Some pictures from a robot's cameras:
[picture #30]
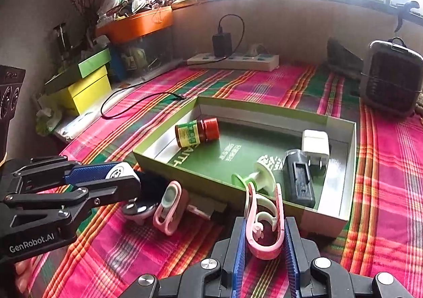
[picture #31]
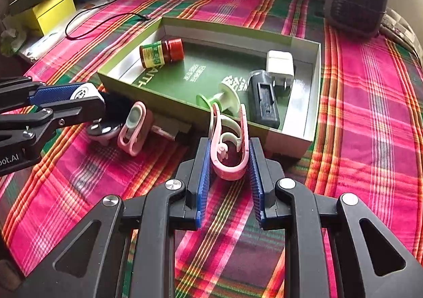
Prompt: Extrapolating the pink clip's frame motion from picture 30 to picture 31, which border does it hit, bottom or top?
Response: top

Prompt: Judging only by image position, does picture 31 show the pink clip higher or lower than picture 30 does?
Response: higher

